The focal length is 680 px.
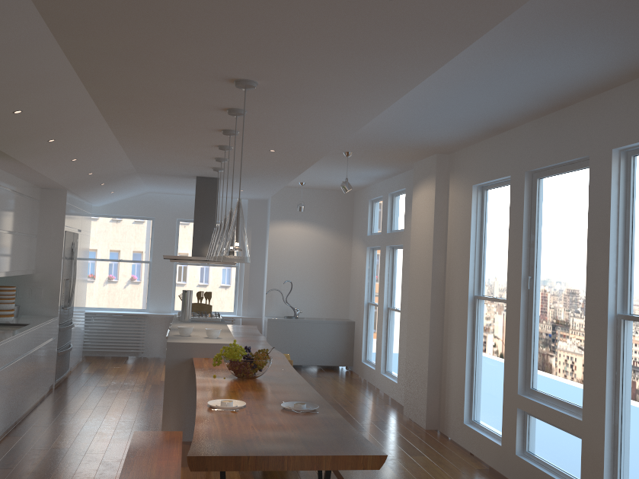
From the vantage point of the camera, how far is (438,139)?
5.98 meters

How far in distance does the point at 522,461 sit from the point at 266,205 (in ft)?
21.7

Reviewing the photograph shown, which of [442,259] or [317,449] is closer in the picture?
[317,449]

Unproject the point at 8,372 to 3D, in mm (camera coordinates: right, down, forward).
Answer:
(-2609, 1112, 5701)

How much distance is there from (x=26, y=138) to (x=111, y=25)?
226cm

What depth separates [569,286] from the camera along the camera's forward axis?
4.60 meters

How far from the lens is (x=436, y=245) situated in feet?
21.8

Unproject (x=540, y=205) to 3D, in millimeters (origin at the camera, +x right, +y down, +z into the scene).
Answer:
(1650, -256, 5035)

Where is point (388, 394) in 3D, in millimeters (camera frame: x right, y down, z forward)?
(843, 1887, 8237)

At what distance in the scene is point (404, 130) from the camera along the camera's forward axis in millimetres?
5653

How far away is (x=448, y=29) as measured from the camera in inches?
107

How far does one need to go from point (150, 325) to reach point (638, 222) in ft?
26.2

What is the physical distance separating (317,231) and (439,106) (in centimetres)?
580

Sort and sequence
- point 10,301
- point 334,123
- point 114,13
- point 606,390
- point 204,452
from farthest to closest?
1. point 10,301
2. point 334,123
3. point 606,390
4. point 204,452
5. point 114,13

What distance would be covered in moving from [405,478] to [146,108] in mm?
3232

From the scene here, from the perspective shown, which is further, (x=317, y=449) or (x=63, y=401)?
(x=63, y=401)

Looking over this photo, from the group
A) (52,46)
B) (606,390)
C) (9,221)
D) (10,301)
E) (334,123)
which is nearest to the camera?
(52,46)

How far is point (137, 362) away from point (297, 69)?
739 cm

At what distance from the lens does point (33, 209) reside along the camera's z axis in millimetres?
7404

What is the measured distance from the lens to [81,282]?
30.5 ft

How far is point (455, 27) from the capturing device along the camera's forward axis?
2.70m

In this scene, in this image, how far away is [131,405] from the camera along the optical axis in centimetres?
702

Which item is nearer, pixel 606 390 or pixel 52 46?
pixel 52 46
